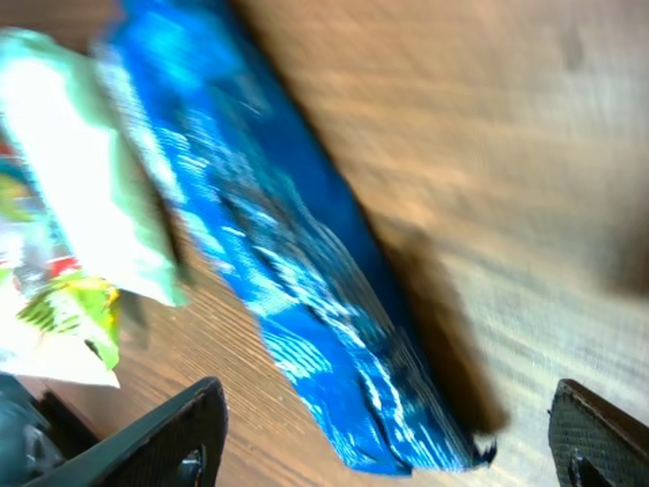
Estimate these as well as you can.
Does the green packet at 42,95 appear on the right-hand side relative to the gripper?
Nope.
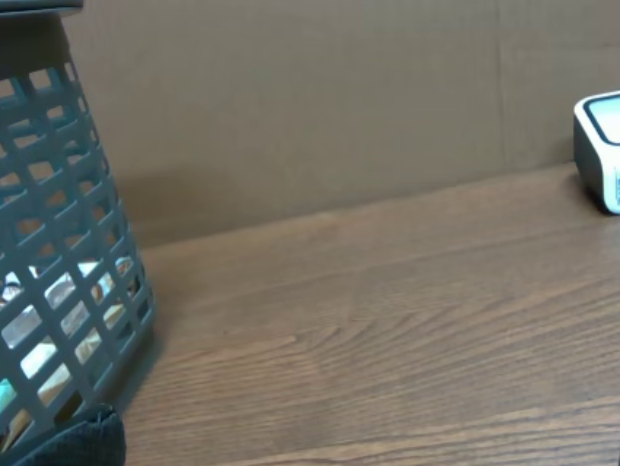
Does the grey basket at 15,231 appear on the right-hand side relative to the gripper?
Nope.
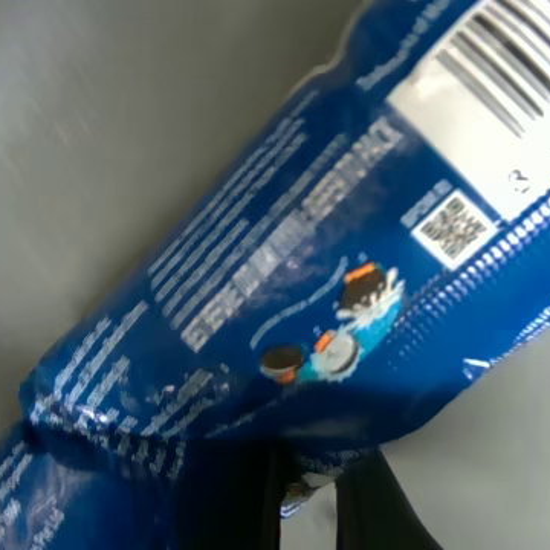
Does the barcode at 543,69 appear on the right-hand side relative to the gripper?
Yep.
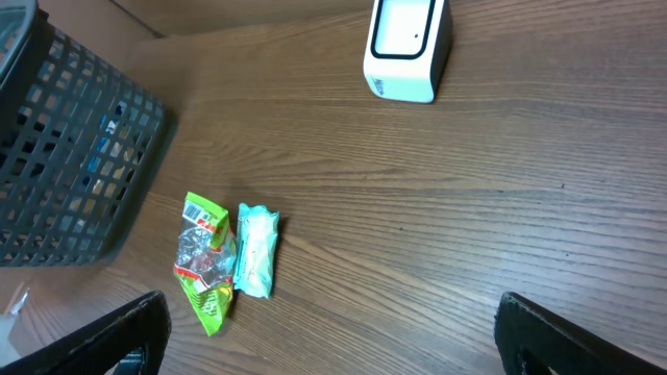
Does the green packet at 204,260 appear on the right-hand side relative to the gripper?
Nope.
